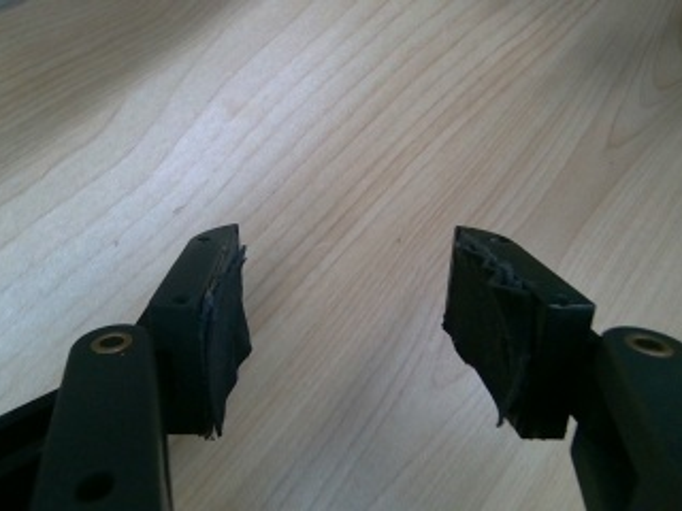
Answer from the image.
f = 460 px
**Question:** How far away does the spot at (567, 458) sit from the point where this was shot?
**Answer:** About 0.163 metres

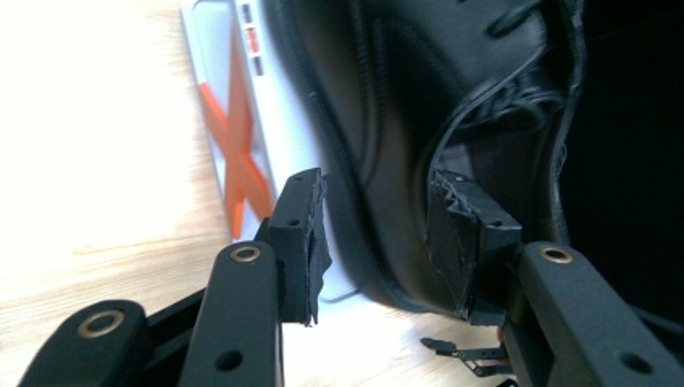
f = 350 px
**Question:** How far away does the spot at (63, 65) sit from the point where this was shot?
**Answer:** About 0.276 metres

